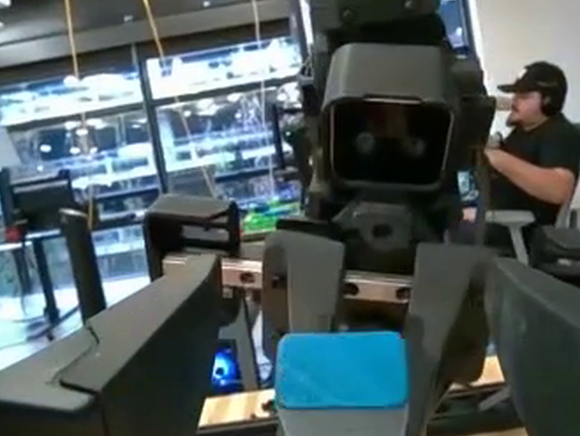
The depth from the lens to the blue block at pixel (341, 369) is 11 cm.
